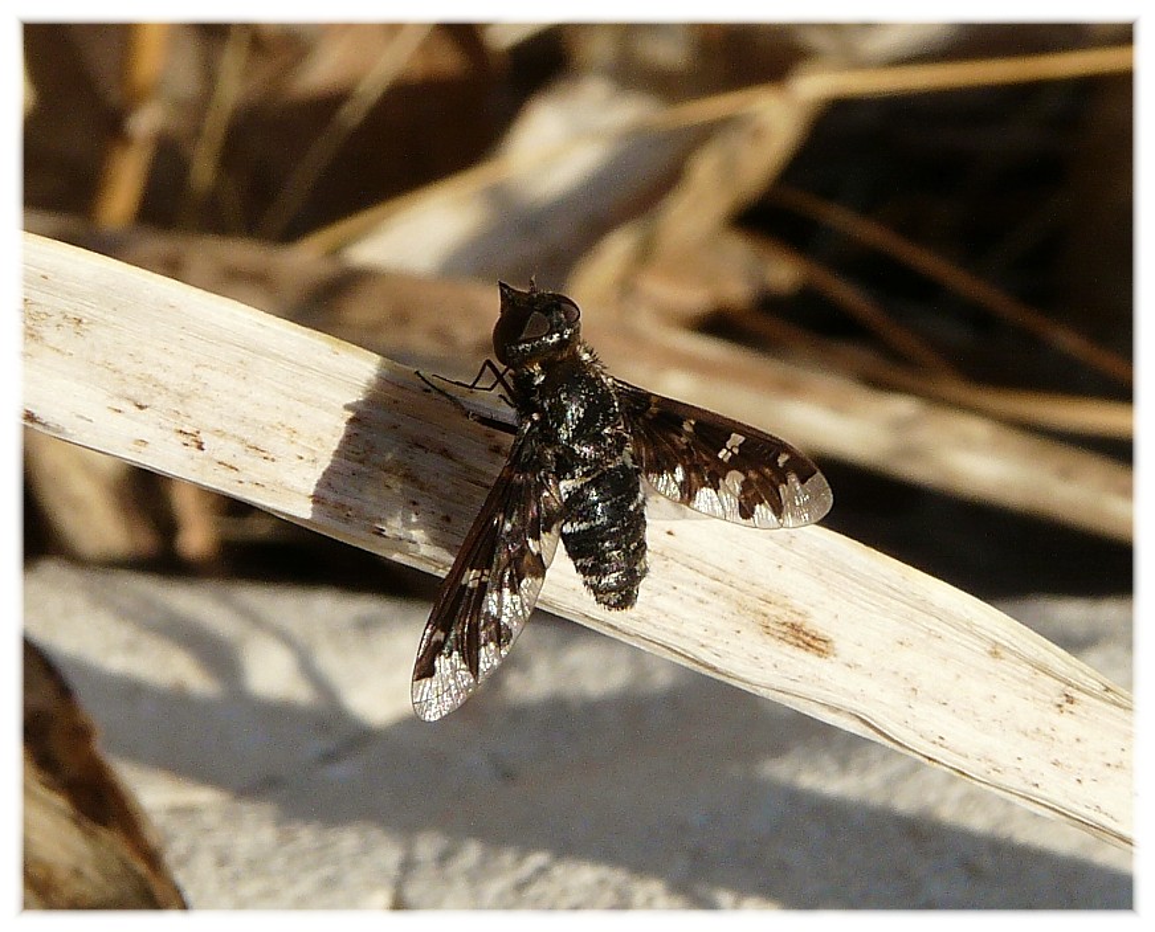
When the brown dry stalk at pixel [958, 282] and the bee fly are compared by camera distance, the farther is the brown dry stalk.
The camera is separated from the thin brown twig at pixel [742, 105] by 3.2 inches.
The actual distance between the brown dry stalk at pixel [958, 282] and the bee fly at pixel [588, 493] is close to 1.4 inches.
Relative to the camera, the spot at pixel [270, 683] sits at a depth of 2.8 inches.
